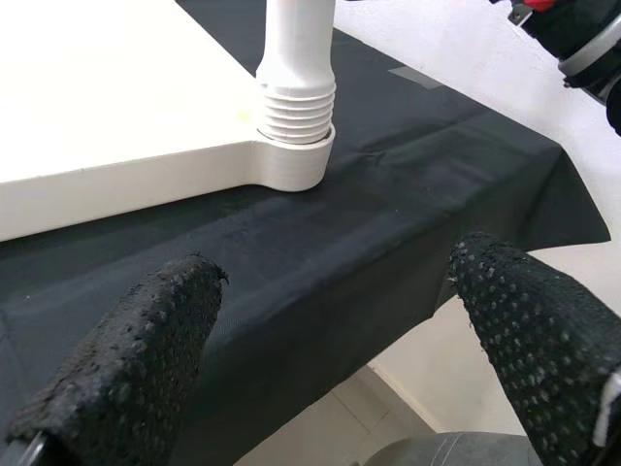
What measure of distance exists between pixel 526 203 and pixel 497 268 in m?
0.409

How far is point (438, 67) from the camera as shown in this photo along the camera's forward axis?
54.8cm

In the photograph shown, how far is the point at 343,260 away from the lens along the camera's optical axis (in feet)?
0.872

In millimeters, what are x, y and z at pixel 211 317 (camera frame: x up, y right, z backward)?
(-20, -25, -92)

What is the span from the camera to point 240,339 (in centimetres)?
21.6

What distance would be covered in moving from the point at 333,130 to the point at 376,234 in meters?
0.089

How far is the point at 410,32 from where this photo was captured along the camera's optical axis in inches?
21.93

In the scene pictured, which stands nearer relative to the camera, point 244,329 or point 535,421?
point 535,421

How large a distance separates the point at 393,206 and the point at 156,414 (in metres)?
0.272

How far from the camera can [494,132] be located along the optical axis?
0.453 metres

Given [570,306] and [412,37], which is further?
[412,37]

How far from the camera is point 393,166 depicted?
0.361 metres

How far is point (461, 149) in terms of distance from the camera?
41.0cm

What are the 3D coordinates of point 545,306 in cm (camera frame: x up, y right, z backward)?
(-1.3, 4.1, -6.9)

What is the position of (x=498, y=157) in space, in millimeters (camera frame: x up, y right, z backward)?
(76, 189, -410)

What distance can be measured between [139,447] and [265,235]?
20.9 centimetres

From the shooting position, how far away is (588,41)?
259 mm

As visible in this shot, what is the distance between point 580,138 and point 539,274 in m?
0.465

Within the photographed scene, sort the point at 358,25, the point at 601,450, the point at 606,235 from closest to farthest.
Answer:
the point at 601,450, the point at 606,235, the point at 358,25

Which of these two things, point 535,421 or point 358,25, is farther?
point 358,25

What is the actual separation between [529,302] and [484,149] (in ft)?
1.261

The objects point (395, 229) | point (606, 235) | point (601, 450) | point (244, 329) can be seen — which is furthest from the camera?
point (606, 235)

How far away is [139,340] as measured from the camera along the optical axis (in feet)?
0.209
